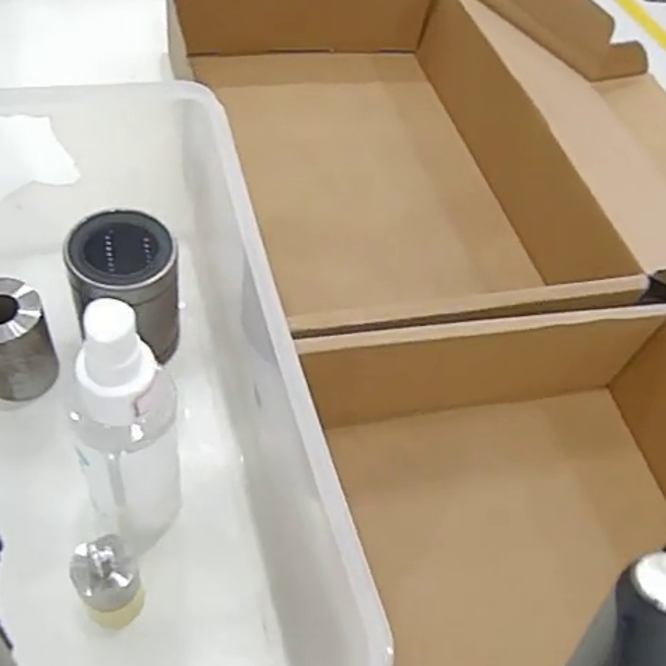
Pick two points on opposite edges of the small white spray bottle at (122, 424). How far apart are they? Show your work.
Actual size ≈ 3.5 cm
Opposite edges: (73, 426), (175, 422)
Apparent size = √((175 − 73)² + (426 − 422)²) = 102 px
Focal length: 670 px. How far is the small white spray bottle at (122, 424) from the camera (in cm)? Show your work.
Depth = focal length × actual size ÷ apparent size = 670 × 3.5 ÷ 102 = 23.0 cm
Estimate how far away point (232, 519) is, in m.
0.324
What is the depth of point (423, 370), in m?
0.334
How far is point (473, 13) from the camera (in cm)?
48.8
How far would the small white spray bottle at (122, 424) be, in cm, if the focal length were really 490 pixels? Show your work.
Depth = focal length × actual size ÷ apparent size = 490 × 3.5 ÷ 102 = 16.8 cm
